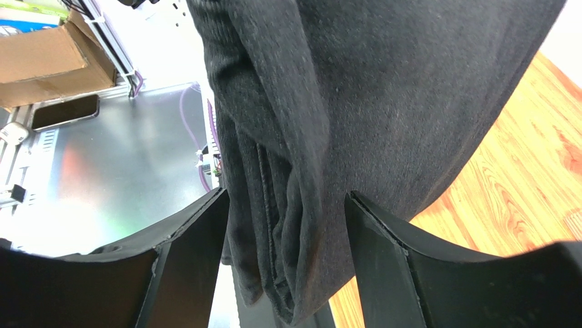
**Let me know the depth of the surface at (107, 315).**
roughly 5.7 centimeters

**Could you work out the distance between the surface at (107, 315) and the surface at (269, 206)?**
roughly 8.0 centimeters

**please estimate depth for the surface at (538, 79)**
roughly 70.3 centimeters

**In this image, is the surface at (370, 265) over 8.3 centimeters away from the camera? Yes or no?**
yes

